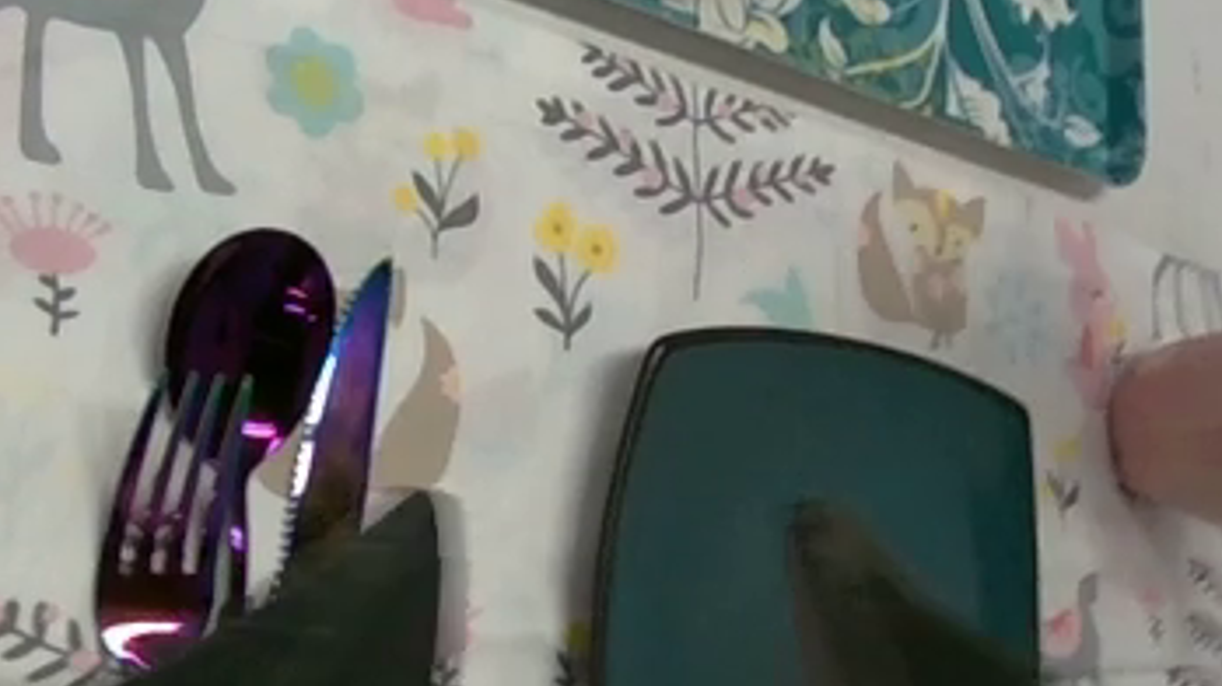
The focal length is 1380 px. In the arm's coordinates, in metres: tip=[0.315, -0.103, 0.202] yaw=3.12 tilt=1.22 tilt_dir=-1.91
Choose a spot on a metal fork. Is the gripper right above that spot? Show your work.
Metal fork: at (166, 547)
Spot straight below the gripper: (58, 592)
Offset right in the image ~ 0.020 m
Offset up in the image ~ 0.010 m
Image right, in the arm's axes = (cos(yaw), sin(yaw)) = (cos(3.12), sin(3.12)) = (-1.000, 0.022)
Image up, in the arm's axes = (-sin(yaw), cos(yaw)) = (-0.022, -1.000)
Move = offset right * image right + offset up * image up = 0.020 * (-1.000, 0.022) + 0.010 * (-0.022, -1.000) = (-0.020, -0.010) m
Target = tip + move = (0.315, -0.103) + (-0.020, -0.010) = (0.295, -0.113) m
Length of the move = sqrt((-0.020)**2 + (-0.010)**2) = 0.022 m
Lined up (within 0.02 m)? 0.022 >= 0.02, so no
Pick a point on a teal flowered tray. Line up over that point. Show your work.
Teal flowered tray: at (982, 8)
Spot straight below the gripper: (58, 592)
Offset right in the image ~ 0.305 m
Offset up in the image ~ 0.229 m
Image right, in the arm's axes = (cos(yaw), sin(yaw)) = (cos(3.12), sin(3.12)) = (-1.000, 0.022)
Image up, in the arm's axes = (-sin(yaw), cos(yaw)) = (-0.022, -1.000)
Move = offset right * image right + offset up * image up = 0.305 * (-1.000, 0.022) + 0.229 * (-0.022, -1.000) = (-0.310, -0.222) m
Target = tip + move = (0.315, -0.103) + (-0.310, -0.222) = (0.005, -0.325) m
Length of the move = sqrt((-0.310)**2 + (-0.222)**2) = 0.381 m
Lined up before the move (within 0.02 m)? 0.381 >= 0.02, so no
